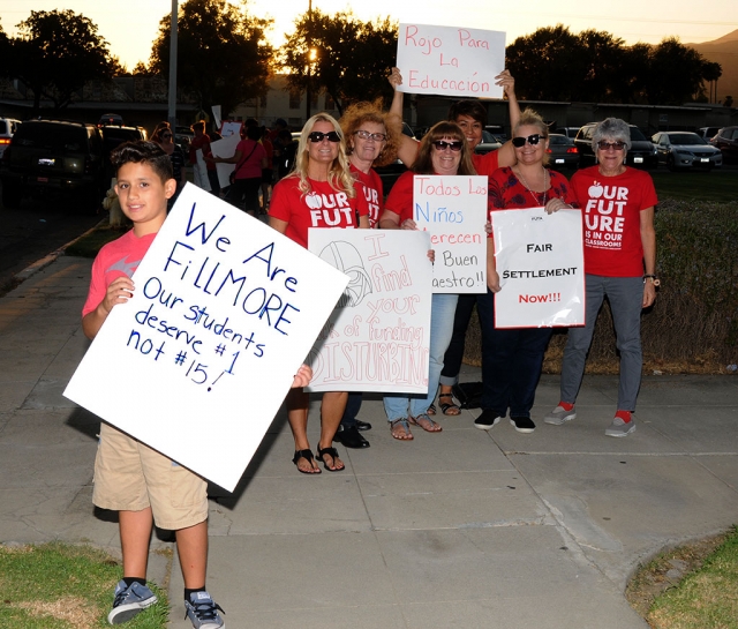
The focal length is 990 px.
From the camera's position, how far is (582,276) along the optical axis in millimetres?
6379

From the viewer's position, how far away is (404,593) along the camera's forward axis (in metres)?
4.15

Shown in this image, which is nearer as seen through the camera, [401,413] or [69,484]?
[69,484]

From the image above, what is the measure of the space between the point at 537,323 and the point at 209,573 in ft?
9.71

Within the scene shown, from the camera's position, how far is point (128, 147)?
374 centimetres

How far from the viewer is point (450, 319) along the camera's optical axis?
6355 millimetres

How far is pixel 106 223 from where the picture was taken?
783 inches

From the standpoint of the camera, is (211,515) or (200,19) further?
(200,19)

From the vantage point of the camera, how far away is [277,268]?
3.60 meters

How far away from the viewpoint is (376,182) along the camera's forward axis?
609 cm

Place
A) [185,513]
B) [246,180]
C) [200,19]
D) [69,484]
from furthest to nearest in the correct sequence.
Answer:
[200,19] > [246,180] > [69,484] > [185,513]

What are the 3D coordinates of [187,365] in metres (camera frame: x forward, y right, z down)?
(3.61, -0.66, 0.18)

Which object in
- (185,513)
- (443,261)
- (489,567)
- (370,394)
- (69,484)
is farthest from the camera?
(370,394)

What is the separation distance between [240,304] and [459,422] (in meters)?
3.35

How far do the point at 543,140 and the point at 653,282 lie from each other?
3.98 feet

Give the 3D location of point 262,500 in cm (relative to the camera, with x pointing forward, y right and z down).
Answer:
(517, -56, 97)

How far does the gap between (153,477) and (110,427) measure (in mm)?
262

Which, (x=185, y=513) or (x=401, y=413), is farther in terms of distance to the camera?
(x=401, y=413)

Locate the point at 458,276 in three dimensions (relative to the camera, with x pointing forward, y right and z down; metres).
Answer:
(6.27, 0.57, -0.24)

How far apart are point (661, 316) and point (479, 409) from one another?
2135 millimetres

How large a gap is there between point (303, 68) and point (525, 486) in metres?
58.0

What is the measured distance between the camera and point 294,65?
61188mm

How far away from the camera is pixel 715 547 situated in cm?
478
